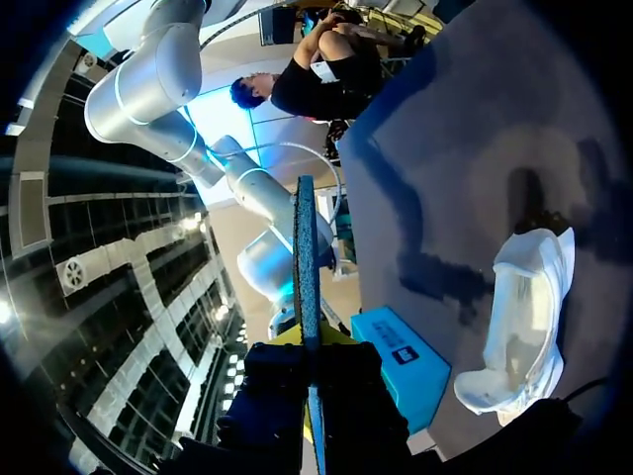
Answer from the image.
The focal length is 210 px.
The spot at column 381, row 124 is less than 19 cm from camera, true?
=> No.
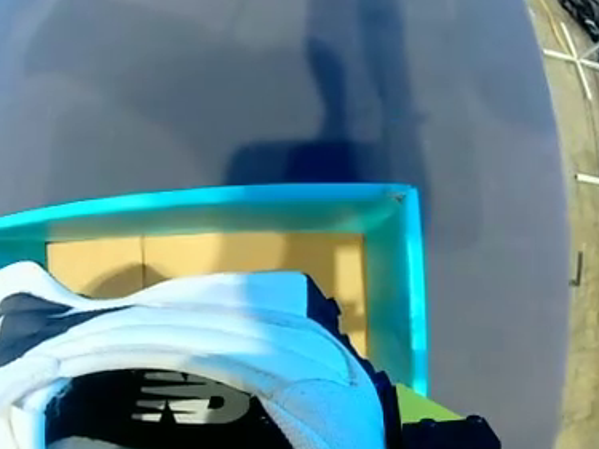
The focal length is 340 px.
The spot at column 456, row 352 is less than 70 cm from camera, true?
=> Yes.
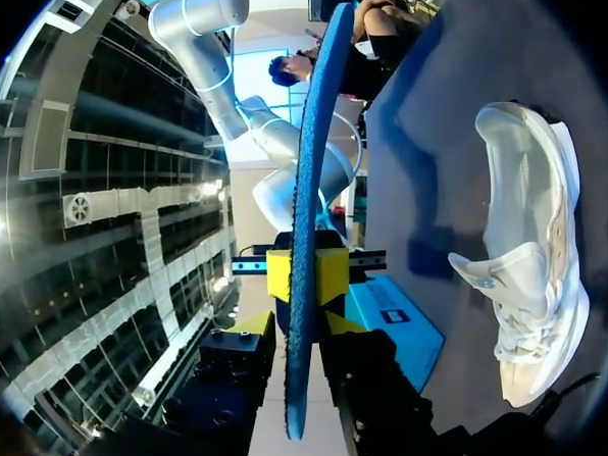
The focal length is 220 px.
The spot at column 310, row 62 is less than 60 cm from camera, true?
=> No.
